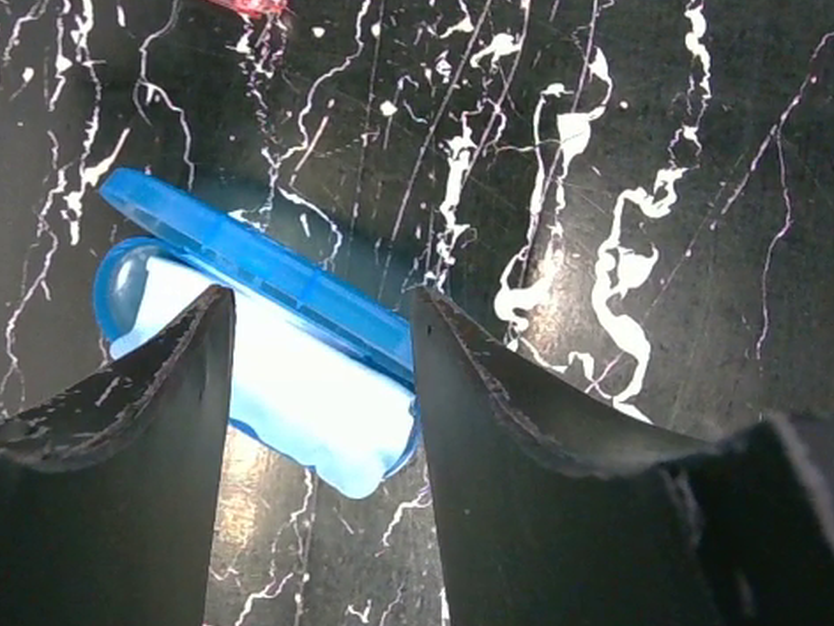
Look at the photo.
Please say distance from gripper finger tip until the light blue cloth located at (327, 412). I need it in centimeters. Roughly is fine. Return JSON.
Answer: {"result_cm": 16}
